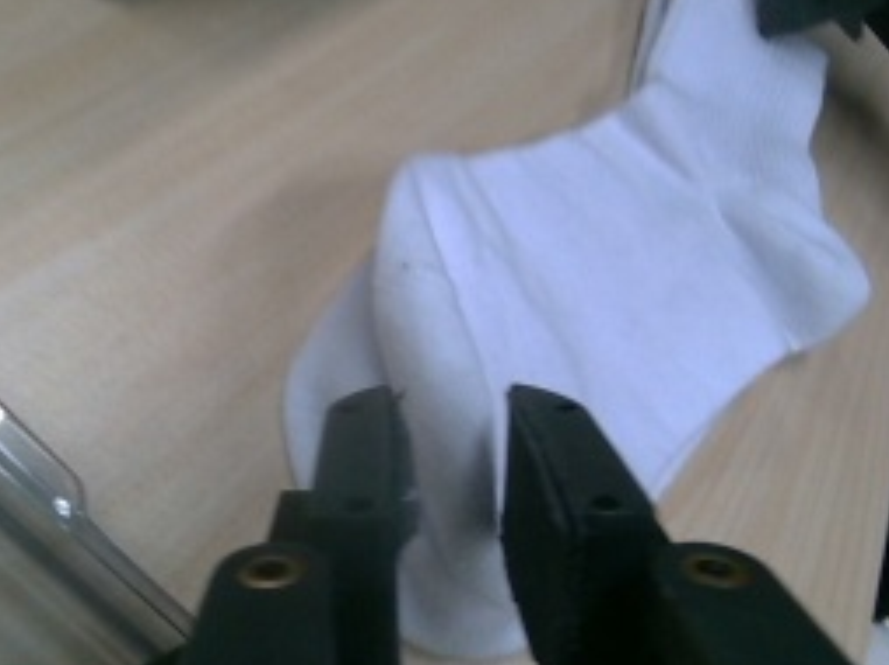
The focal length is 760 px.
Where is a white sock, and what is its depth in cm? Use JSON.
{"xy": [610, 264], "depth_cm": 19.3}
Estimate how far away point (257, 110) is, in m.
0.16
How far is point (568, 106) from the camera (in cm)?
21.7
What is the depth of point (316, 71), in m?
0.17
